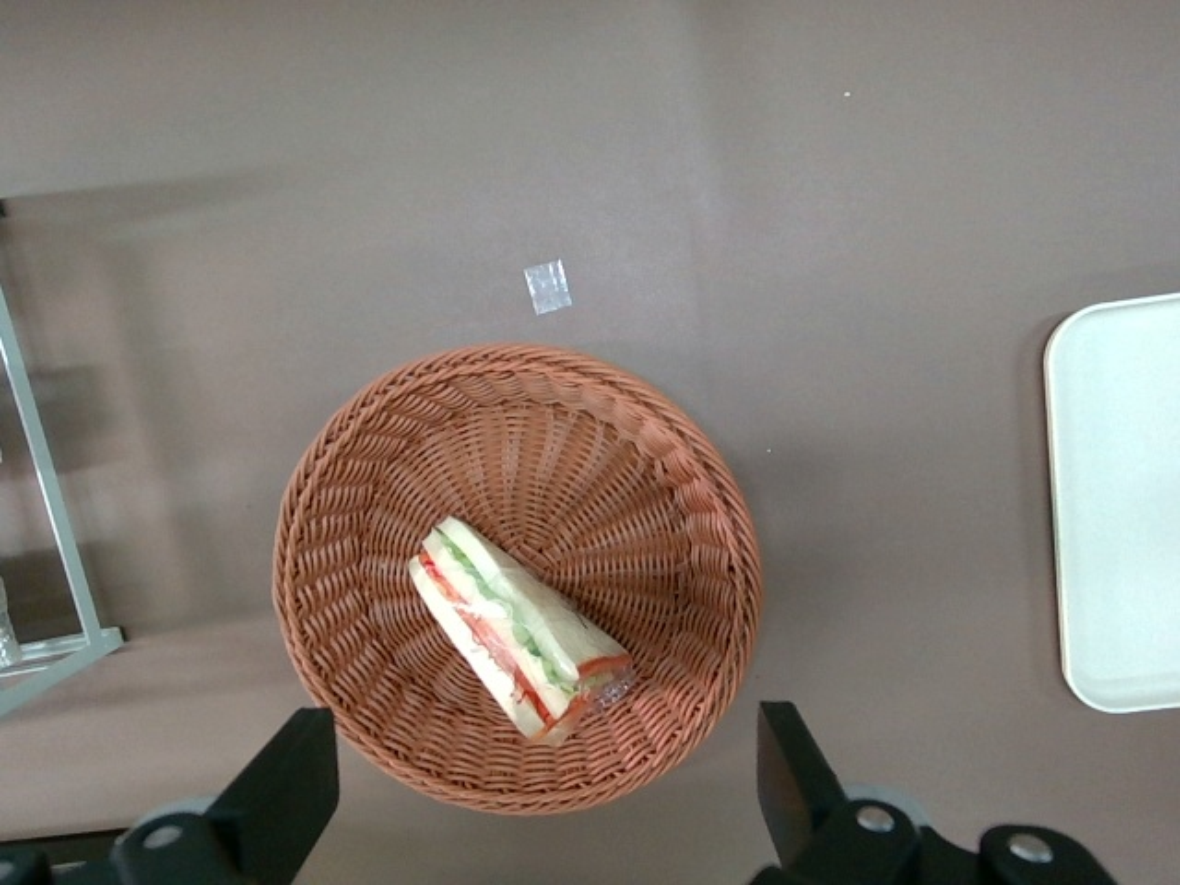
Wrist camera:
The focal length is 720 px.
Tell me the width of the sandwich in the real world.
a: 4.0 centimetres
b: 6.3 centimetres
b
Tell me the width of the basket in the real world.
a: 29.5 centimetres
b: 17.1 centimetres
a
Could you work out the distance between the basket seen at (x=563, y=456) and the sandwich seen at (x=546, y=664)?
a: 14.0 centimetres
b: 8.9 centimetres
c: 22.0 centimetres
a
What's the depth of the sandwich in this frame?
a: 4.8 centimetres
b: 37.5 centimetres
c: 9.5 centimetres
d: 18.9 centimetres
b
